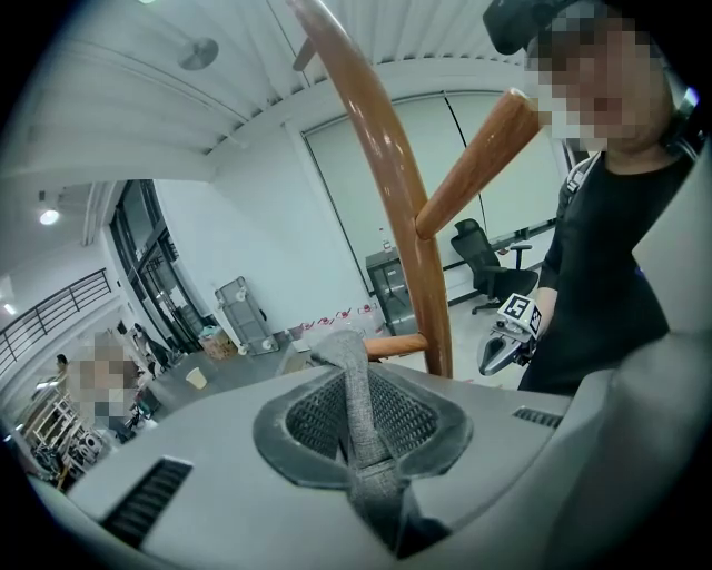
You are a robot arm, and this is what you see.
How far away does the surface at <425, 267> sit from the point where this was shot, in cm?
12.8
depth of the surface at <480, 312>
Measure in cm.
182.6
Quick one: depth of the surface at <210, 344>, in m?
2.241
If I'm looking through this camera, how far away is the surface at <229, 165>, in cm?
144.7
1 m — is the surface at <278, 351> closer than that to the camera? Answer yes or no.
No.
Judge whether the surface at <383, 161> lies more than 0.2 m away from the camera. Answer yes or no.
No.
